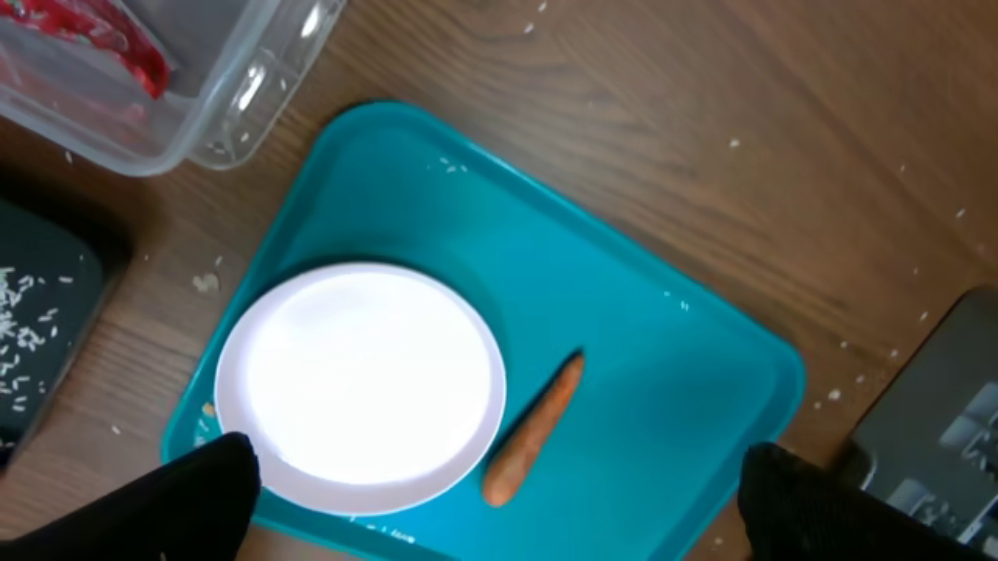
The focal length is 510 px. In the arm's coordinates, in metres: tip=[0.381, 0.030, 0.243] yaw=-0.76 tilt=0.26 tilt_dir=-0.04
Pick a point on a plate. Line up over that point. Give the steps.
Plate: pixel (362, 387)
Where the gripper would land: (425, 228)
Error right in the image ~ -0.047 m
Error up in the image ~ -0.108 m
Image right, in the arm's axes = (cos(yaw), sin(yaw)) = (cos(-0.76), sin(-0.76)) = (0.725, -0.689)
Image up, in the arm's axes = (-sin(yaw), cos(yaw)) = (0.689, 0.725)
Move = error right * image right + error up * image up = -0.047 * (0.725, -0.689) + (-0.108) * (0.689, 0.725) = (-0.108, -0.046) m
Goal = tip + move = (0.381, 0.030) + (-0.108, -0.046) = (0.273, -0.016) m
Distance to move = sqrt((-0.108)**2 + (-0.046)**2) = 0.117 m
Lined up before the move (within 0.02 m)? 0.117 >= 0.02, so no
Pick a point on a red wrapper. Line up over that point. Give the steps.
Red wrapper: pixel (125, 47)
Where the gripper would land: (425, 228)
Error right in the image ~ -0.141 m
Error up in the image ~ 0.099 m
Image right, in the arm's axes = (cos(yaw), sin(yaw)) = (cos(-0.76), sin(-0.76)) = (0.725, -0.689)
Image up, in the arm's axes = (-sin(yaw), cos(yaw)) = (0.689, 0.725)
Move = error right * image right + error up * image up = -0.141 * (0.725, -0.689) + 0.099 * (0.689, 0.725) = (-0.034, 0.169) m
Goal = tip + move = (0.381, 0.030) + (-0.034, 0.169) = (0.347, 0.199) m
Distance to move = sqrt((-0.034)**2 + 0.169**2) = 0.172 m
Lined up before the move (within 0.02 m)? 0.172 >= 0.02, so no
